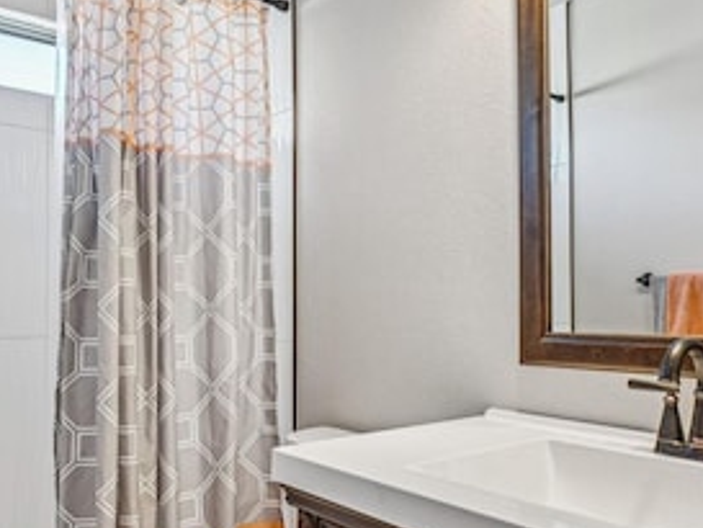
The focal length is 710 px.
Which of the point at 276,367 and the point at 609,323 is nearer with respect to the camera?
the point at 609,323

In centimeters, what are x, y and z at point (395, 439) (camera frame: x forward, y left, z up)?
(128, -8, -33)

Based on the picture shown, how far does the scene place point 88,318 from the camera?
1722 mm

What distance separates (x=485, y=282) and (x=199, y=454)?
909 millimetres

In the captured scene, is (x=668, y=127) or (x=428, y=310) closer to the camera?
(x=668, y=127)

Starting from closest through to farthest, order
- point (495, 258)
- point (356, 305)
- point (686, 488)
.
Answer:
point (686, 488), point (495, 258), point (356, 305)

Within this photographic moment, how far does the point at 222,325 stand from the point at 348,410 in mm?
423

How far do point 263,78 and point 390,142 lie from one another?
1.64ft

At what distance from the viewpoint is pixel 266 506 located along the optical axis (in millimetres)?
1996

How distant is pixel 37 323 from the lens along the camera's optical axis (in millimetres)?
2432

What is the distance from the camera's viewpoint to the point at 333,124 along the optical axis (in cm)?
206

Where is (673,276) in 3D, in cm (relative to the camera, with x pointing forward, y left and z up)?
(128, -57, -3)

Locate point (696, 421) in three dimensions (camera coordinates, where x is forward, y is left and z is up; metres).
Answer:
(1.11, -0.54, -0.25)

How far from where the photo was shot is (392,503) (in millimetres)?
959

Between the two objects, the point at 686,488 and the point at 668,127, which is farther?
the point at 668,127

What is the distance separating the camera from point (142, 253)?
1.84 meters

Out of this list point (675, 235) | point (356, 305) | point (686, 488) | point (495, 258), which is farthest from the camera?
point (356, 305)

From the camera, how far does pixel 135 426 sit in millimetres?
1740

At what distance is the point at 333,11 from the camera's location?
2082 mm

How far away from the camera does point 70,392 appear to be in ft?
5.55

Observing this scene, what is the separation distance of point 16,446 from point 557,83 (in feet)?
6.69

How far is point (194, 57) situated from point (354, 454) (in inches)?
51.1

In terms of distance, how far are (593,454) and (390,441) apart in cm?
35
